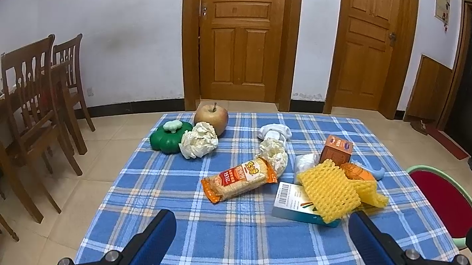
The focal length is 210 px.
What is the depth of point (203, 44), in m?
1.746
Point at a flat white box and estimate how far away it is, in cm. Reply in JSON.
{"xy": [296, 204], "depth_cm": 25.1}
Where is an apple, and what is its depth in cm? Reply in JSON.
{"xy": [211, 119], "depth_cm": 37.7}
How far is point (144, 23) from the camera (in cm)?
127.7
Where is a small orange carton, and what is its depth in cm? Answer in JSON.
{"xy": [336, 149], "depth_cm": 32.4}
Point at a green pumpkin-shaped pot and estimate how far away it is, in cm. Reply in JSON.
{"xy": [166, 139], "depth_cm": 34.8}
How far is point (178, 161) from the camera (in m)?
0.337
